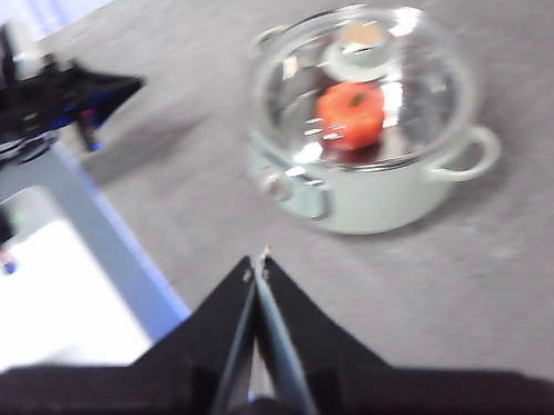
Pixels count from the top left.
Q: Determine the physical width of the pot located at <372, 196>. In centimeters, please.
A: 24.7 cm
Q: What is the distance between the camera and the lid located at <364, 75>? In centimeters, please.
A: 49.5 cm
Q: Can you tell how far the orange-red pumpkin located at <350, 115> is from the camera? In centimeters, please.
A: 55.1 cm
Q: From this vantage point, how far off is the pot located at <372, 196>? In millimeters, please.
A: 488 mm
